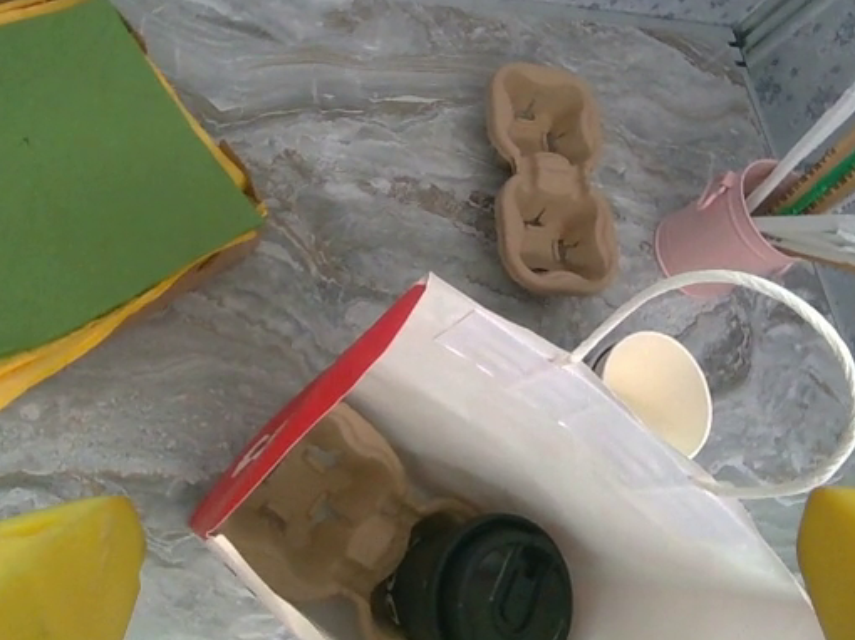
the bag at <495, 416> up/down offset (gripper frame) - 128 mm down
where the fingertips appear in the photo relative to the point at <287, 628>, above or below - above
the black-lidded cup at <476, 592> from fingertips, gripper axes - 7 mm right, 220 mm down and 168 mm forward
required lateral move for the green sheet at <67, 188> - left
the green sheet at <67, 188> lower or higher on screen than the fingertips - higher
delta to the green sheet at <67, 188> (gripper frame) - 239 mm left, 46 mm down and 306 mm forward
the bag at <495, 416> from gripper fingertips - 235 mm
